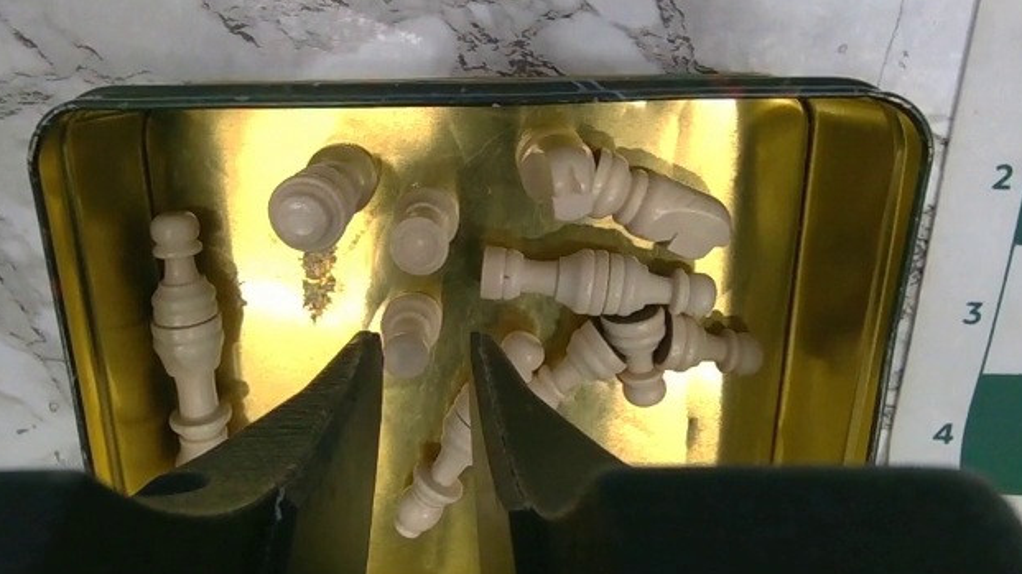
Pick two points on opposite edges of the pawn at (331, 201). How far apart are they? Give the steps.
Real size: about 1.3 cm
Endpoints: (296, 174), (351, 217)
Size in pixels = sqrt((351 - 296)^2 + (217 - 174)^2) = 70 px
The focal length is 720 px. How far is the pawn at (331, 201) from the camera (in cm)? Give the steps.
Depth = focal length * real size / size in pixels = 720 * 1.3 / 70 = 13.4 cm
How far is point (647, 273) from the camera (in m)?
0.18
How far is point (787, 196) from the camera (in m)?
0.18
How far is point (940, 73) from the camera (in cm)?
17.5
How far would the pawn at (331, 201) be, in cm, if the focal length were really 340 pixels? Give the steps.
Depth = focal length * real size / size in pixels = 340 * 1.3 / 70 = 6.3 cm
